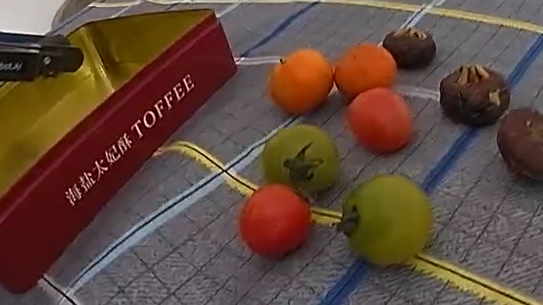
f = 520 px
the red tomato at pixel 276,216 measured width - 3 cm
the green tomato at pixel 388,212 width (real) - 4 cm
viewer distance to the green tomato at pixel 388,212 - 20 cm
